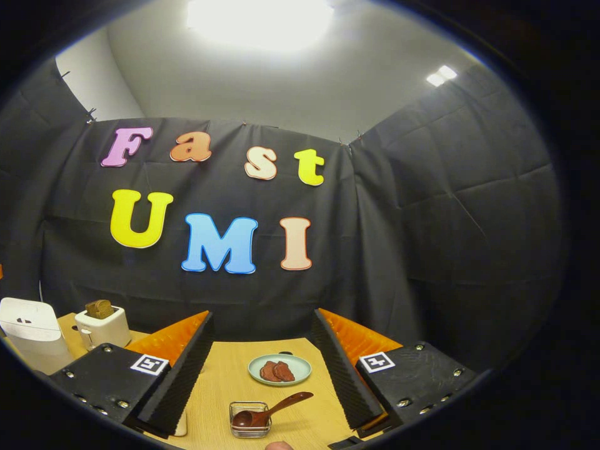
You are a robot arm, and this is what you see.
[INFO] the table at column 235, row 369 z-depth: 463 millimetres
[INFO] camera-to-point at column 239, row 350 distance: 598 millimetres
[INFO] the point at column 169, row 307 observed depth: 695 millimetres
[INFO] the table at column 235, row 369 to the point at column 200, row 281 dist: 476 millimetres
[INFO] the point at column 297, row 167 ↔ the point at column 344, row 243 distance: 555 millimetres
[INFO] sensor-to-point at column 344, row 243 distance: 1074 millimetres
